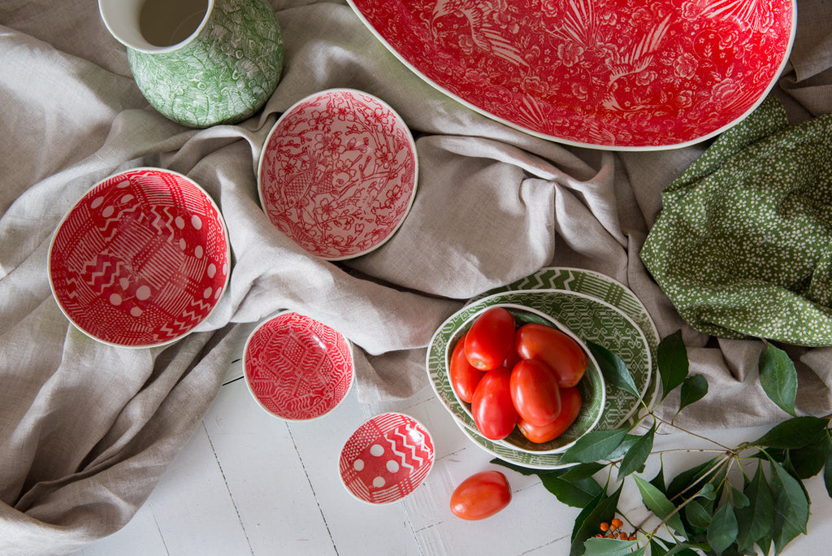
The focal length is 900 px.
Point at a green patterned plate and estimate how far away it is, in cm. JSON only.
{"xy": [585, 327], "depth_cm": 78.9}
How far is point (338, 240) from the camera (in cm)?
81.9
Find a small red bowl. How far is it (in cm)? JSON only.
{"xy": [298, 367], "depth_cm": 83.9}
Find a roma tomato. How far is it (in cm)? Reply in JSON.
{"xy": [552, 351], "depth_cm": 72.3}
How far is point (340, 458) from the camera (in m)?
0.822
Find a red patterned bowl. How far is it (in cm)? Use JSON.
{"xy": [140, 258], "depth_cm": 81.0}
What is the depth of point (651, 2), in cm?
78.8
